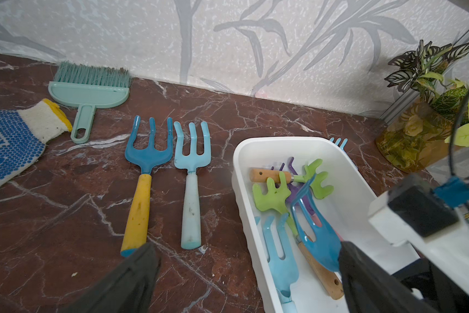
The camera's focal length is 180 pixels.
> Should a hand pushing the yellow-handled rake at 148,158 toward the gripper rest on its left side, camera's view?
yes
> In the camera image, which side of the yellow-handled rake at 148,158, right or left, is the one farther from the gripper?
left
